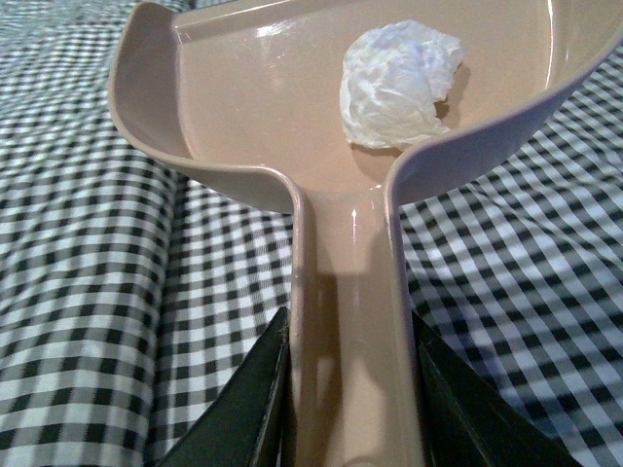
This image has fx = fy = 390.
Depth reading at the trash at pixel <397, 83>?
Answer:
14.9 cm
How wide is the trash at pixel <397, 83> from the gripper's point of view?
Answer:
4.4 cm
Please tell me the depth of the pinkish-beige dustpan at pixel <262, 106> as seen from the camera.
Answer:
20.1 cm
